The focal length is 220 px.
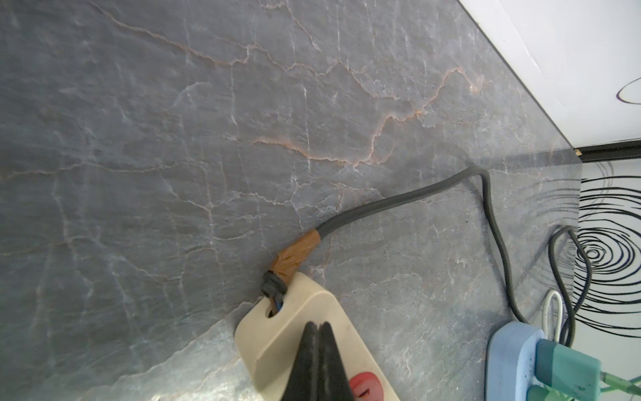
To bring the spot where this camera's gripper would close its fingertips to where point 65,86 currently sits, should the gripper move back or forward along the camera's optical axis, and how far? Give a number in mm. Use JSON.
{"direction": "back", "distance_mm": 18}

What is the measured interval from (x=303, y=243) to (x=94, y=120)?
0.310 feet

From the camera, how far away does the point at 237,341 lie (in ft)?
0.345

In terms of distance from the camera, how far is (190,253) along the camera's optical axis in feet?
0.322

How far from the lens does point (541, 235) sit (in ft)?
1.184

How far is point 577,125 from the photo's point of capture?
447mm

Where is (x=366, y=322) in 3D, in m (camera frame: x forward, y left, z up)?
(0.156, -0.033, -0.078)

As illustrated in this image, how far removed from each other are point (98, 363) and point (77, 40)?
4.29 inches

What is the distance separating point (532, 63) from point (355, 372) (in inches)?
17.27

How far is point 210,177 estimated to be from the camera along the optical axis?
0.333 ft

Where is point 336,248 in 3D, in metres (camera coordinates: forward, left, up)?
(0.140, -0.011, -0.027)

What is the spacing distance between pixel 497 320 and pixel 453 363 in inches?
4.02

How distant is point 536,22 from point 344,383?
0.403 m

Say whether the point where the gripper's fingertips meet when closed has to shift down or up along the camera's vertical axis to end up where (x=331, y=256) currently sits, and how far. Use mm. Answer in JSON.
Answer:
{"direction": "up", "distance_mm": 20}

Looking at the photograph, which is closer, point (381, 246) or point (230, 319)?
point (230, 319)

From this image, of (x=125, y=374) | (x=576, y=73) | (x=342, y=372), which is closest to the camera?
(x=342, y=372)

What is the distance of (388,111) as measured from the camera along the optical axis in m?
0.163

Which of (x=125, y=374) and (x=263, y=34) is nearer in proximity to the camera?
(x=125, y=374)

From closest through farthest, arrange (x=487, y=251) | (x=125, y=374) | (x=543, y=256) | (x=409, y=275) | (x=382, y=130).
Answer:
(x=125, y=374), (x=382, y=130), (x=409, y=275), (x=487, y=251), (x=543, y=256)

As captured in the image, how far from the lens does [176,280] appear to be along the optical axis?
95 mm

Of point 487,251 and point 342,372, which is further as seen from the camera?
point 487,251

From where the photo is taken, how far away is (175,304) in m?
0.095

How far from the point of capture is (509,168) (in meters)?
0.283

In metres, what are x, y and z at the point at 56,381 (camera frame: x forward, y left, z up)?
(0.077, 0.091, -0.058)

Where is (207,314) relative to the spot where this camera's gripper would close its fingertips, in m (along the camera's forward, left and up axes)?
(0.007, 0.050, 0.003)

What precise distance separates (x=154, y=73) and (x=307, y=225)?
0.309 feet

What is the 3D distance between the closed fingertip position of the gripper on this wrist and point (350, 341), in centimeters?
2.6
